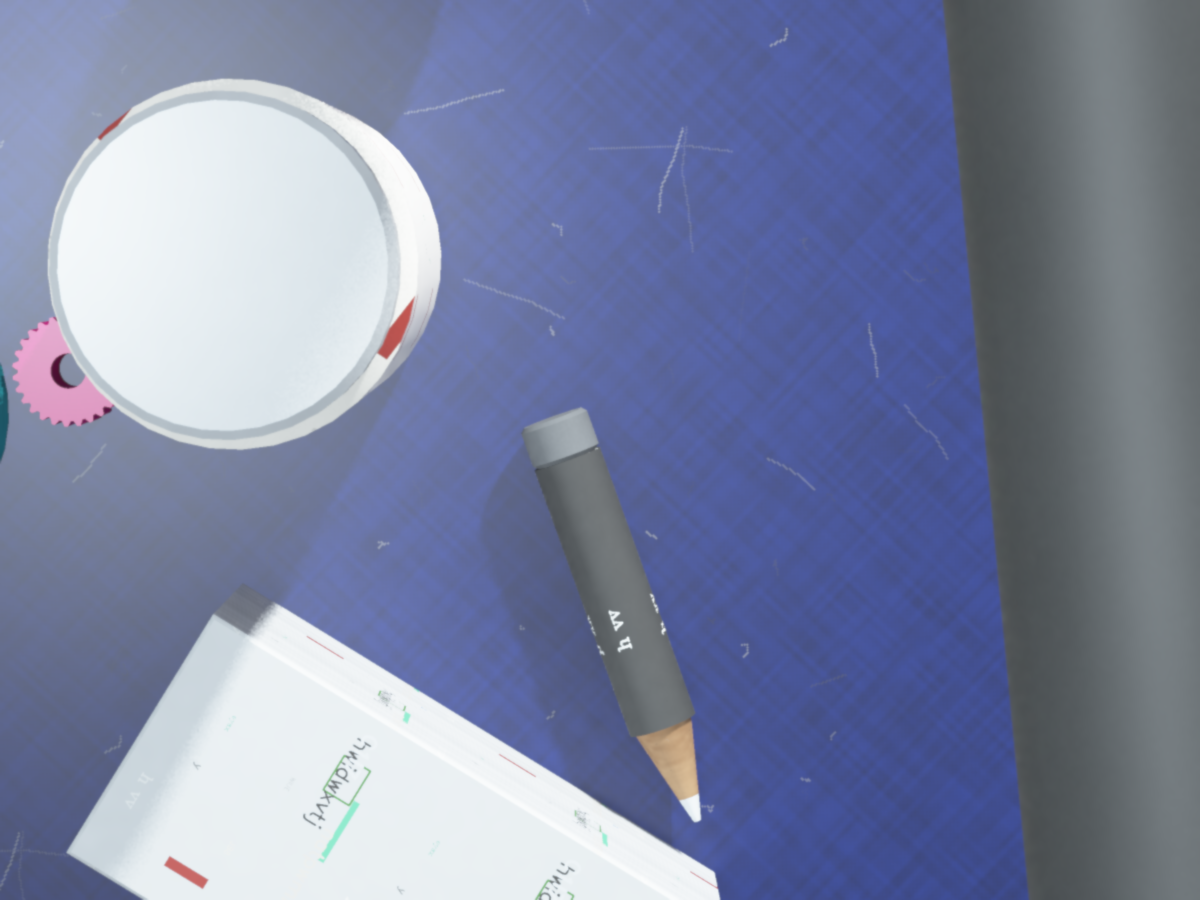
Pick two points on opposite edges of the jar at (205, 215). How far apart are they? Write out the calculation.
Physical size ~ 7.5 cm
Opposite edges: (126, 113), (352, 404)
Apparent size = sqrt((352 - 126)**2 + (404 - 113)**2) = 368 px
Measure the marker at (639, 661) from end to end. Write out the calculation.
Physical size ~ 10.3 cm
Opposite edges: (552, 417), (697, 820)
Apparent size = sqrt((697 - 552)**2 + (820 - 417)**2) = 428 px
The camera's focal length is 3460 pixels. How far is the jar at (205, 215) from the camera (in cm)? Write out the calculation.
Depth = focal length * physical size / apparent size = 3460 * 7.5 / 368 = 70.5 cm
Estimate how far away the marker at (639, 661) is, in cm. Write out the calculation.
Depth = focal length * physical size / apparent size = 3460 * 10.3 / 428 = 83.3 cm
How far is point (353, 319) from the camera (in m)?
0.69
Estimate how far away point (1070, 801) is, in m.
0.42
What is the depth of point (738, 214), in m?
0.83
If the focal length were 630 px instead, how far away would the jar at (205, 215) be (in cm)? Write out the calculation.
Depth = focal length * physical size / apparent size = 630 * 7.5 / 368 = 12.8 cm
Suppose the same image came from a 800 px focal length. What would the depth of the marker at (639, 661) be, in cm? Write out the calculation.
Depth = focal length * physical size / apparent size = 800 * 10.3 / 428 = 19.3 cm
